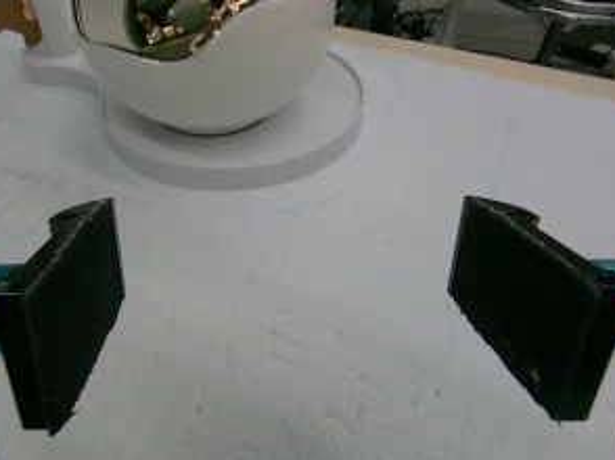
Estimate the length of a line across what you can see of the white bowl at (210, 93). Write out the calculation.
Physical span ≈ 11.5 cm
Edges: (106, 95), (325, 49)
Span in pixels = sqrt((325 - 106)^2 + (95 - 49)^2) = 224 px
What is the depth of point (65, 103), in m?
0.309
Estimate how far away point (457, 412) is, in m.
0.159
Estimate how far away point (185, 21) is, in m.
0.192
